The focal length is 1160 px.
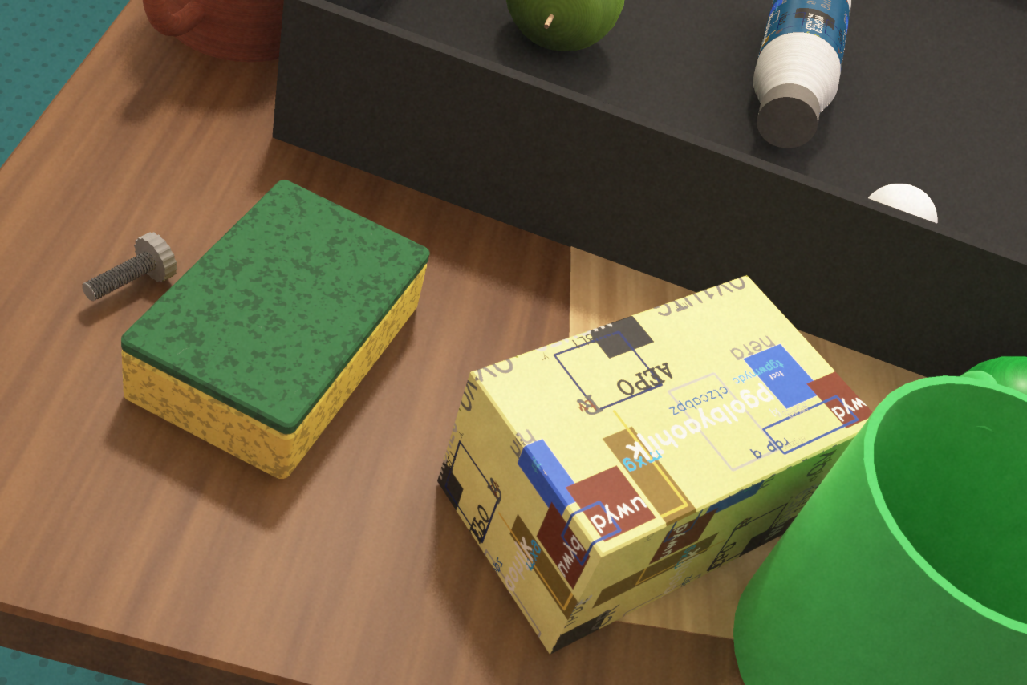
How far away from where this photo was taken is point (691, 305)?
1.382ft

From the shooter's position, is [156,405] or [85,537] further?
[156,405]

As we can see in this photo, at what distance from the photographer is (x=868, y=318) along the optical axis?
506 millimetres

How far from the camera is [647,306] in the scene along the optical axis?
1.675 feet

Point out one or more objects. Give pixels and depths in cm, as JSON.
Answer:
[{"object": "box", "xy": [643, 454], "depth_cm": 37.0}, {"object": "sponge", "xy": [274, 327], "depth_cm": 41.3}]

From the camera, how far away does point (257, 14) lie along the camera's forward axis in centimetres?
54.4

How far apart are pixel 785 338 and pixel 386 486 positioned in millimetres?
154

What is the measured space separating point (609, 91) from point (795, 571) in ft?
1.042

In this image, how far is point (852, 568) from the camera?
1.102ft

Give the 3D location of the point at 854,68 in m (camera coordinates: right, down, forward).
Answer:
(0.199, -0.160, 0.677)

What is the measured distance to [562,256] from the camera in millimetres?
521

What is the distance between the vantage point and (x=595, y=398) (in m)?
0.382

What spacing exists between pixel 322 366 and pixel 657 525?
131 mm

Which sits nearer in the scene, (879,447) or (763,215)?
(879,447)

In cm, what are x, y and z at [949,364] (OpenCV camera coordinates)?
(19.2, 1.0, 51.1)

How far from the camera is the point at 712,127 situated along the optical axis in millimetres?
606

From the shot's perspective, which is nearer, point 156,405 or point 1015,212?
point 156,405

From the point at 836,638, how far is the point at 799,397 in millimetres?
88
